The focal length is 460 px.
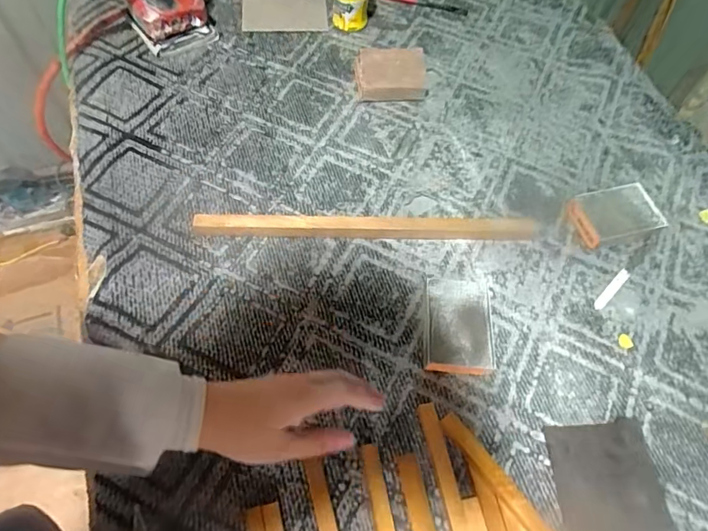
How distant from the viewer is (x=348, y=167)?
2.033ft

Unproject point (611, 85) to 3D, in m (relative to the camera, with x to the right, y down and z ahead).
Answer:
(0.405, -0.283, 0.718)

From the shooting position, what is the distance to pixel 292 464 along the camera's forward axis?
0.427 meters

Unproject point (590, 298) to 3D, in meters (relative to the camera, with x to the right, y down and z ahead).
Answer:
(0.279, 0.039, 0.538)

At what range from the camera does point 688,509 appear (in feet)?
1.416

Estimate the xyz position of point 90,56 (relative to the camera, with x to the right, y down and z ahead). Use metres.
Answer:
(-0.402, -0.320, 0.697)

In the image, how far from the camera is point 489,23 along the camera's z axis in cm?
80.8

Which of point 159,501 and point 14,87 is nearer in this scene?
point 159,501

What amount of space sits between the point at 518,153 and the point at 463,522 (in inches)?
18.94

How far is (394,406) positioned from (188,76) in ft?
1.857

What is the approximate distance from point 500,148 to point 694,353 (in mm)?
348

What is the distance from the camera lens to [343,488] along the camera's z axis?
423 mm

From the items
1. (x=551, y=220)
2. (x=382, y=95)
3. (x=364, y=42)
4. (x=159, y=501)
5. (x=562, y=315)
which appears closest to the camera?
(x=159, y=501)

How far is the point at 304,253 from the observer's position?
545mm

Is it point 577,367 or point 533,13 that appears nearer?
point 577,367

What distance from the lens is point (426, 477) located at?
43.1 cm

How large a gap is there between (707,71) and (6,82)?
2141 millimetres

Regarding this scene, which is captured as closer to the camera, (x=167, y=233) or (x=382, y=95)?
(x=167, y=233)

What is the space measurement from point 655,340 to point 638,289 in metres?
0.064

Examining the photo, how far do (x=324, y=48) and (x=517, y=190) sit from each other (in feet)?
1.290

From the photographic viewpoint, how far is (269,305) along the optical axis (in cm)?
51.1

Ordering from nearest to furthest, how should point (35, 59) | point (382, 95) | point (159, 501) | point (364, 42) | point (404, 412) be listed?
1. point (159, 501)
2. point (404, 412)
3. point (382, 95)
4. point (364, 42)
5. point (35, 59)

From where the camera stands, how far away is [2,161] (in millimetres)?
1461
